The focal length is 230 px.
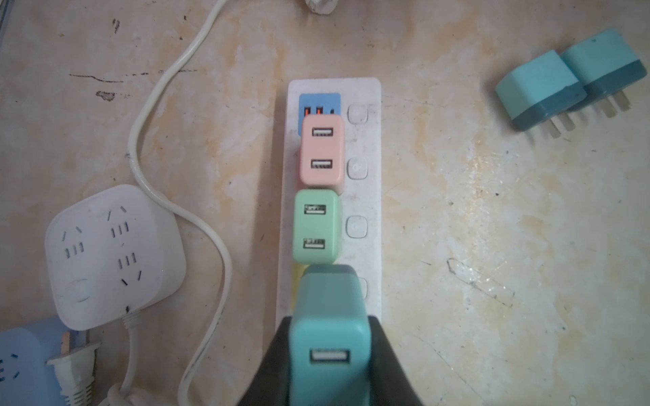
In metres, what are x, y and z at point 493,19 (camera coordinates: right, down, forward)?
(0.152, -0.158, 0.213)

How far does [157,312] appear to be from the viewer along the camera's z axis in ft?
0.68

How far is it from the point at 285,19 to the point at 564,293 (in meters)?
0.34

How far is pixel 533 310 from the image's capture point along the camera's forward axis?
0.18m

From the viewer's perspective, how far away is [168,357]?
0.20 m

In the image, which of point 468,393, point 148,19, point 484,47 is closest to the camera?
point 468,393

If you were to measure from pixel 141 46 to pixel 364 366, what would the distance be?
13.28 inches

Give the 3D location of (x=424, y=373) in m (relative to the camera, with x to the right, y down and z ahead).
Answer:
(0.076, 0.130, 0.183)

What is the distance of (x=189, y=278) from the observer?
0.683ft

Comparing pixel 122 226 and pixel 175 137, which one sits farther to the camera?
pixel 175 137

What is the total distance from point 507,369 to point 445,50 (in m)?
0.26

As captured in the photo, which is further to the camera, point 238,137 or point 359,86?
point 238,137

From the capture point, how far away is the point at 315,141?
0.435 feet

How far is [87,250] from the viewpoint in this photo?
18.7cm

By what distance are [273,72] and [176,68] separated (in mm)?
99

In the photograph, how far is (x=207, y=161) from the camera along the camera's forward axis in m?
0.22

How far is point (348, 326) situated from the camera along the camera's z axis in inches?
2.71

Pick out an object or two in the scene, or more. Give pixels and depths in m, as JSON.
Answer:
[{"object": "teal plug", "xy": [328, 337], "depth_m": 0.069}, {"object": "pink adapter", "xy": [322, 151], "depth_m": 0.132}, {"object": "seated green adapter", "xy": [317, 227], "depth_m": 0.128}]
